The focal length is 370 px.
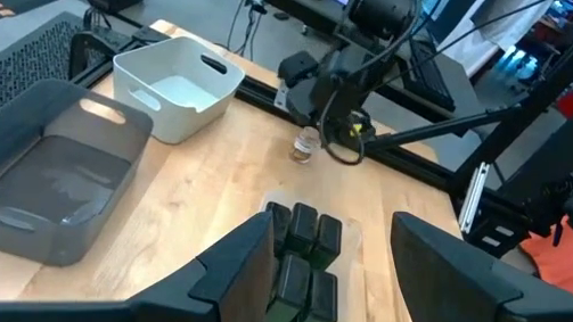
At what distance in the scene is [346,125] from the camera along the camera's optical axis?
558 millimetres

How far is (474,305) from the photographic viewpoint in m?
0.06

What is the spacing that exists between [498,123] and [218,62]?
57.5 centimetres

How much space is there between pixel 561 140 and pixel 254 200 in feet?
8.98

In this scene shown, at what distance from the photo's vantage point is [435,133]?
73.6cm

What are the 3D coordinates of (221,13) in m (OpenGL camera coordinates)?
(-0.539, 1.233, -3.113)

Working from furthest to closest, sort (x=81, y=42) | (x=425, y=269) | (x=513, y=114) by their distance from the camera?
1. (x=513, y=114)
2. (x=81, y=42)
3. (x=425, y=269)

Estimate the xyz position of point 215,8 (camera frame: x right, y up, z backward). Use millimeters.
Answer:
(-593, 1284, -3147)

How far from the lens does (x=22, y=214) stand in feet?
1.03

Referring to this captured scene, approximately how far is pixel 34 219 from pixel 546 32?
14.760 feet

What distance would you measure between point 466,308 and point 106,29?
1414mm

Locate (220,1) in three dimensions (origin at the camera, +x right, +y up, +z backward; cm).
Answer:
(-58.2, 140.8, -330.3)

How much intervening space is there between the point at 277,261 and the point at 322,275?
52 millimetres

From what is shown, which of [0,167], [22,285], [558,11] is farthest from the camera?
[558,11]

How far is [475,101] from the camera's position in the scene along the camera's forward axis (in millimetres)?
1114

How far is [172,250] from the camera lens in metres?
0.44

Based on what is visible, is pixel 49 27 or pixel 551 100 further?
pixel 49 27

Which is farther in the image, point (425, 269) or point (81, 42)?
point (81, 42)

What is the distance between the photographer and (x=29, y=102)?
42.8 cm

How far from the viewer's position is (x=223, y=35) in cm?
283.0

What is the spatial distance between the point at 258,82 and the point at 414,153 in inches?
15.58

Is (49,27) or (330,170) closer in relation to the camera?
(330,170)

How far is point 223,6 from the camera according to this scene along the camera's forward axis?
3.26 meters
